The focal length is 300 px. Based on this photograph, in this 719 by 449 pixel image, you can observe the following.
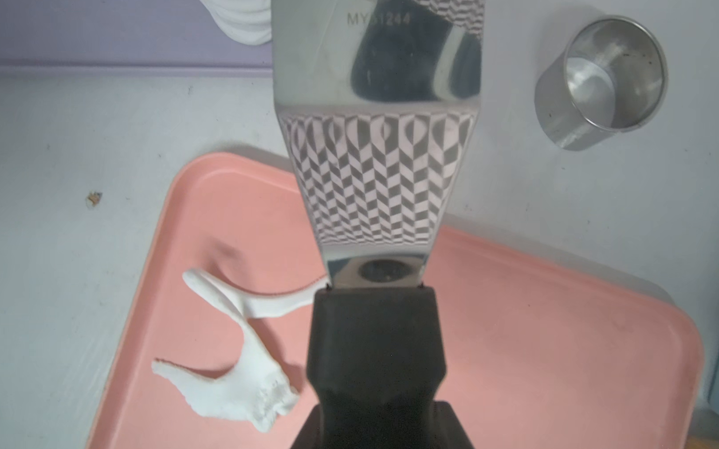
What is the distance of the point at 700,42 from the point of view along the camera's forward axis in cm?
24.0

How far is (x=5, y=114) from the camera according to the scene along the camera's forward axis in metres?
0.21

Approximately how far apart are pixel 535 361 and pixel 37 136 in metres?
0.38

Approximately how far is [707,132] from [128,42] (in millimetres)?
431

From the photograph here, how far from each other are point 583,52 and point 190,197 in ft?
0.99

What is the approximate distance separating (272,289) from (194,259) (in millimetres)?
57

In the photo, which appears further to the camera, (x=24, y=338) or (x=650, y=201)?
(x=650, y=201)

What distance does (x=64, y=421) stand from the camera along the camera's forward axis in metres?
0.19

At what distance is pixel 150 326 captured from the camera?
19.8 cm

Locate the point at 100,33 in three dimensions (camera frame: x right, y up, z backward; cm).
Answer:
(-18.3, 12.5, -21.5)

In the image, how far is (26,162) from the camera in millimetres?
205

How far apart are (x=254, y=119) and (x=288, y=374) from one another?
169 millimetres

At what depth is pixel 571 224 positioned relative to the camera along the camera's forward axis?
0.22m

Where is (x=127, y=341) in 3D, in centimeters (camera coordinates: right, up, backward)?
(-15.5, -7.4, -19.2)

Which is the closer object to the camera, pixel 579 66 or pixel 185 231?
pixel 185 231

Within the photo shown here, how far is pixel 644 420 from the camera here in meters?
0.21

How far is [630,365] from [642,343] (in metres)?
0.02

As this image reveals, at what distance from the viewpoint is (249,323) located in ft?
0.66

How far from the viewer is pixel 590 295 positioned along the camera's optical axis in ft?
0.71

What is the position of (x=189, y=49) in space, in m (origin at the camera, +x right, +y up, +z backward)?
(-0.122, 0.115, -0.216)
